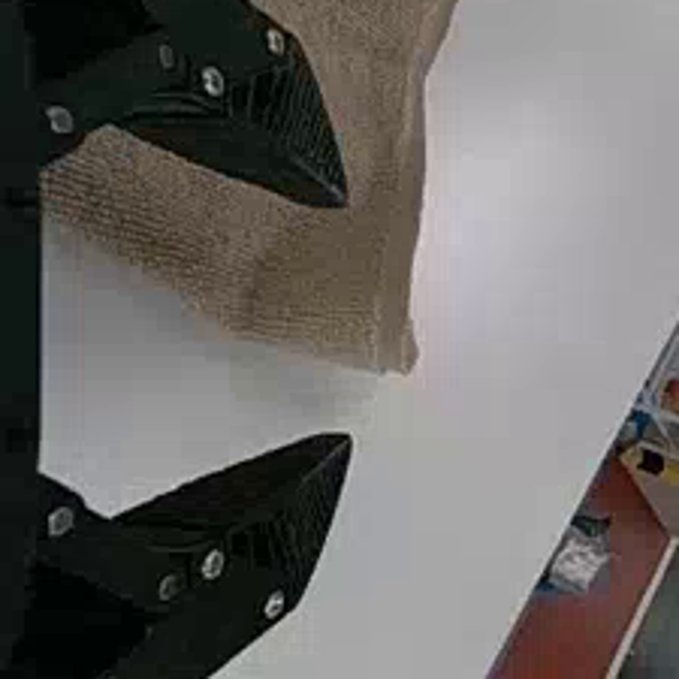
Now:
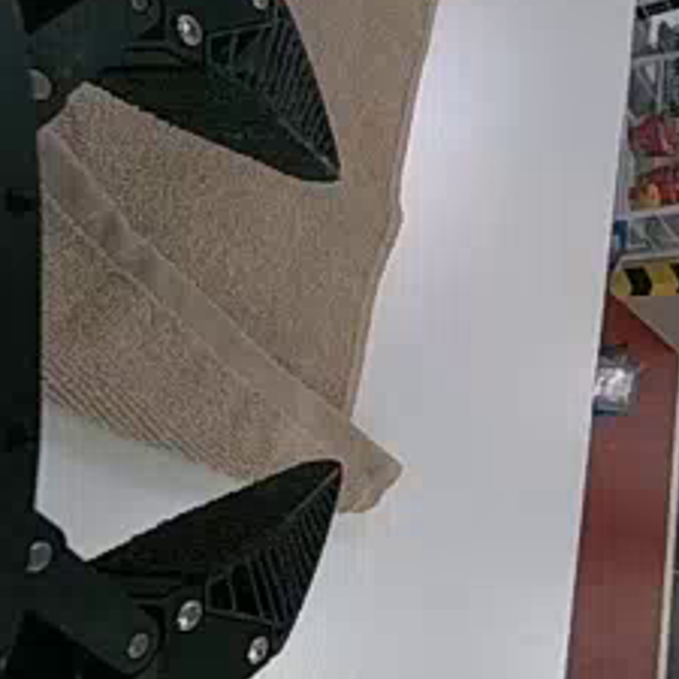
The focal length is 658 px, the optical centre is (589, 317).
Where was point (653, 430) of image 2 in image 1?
[608, 613]
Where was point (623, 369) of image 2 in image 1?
[594, 549]
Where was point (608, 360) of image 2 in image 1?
[580, 533]
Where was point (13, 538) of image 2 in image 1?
on the gripper
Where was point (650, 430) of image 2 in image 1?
[605, 612]
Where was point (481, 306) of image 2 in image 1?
out of view
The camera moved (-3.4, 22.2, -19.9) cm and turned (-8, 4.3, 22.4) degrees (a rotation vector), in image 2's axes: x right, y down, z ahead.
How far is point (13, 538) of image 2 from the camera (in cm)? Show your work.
Match in image 1: it moves with the camera, so can't triangulate
Estimated depth ≈ 10.2 cm
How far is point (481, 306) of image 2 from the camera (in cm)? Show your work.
Match in image 1: out of view, so can't triangulate
Estimated depth ≈ 46.4 cm
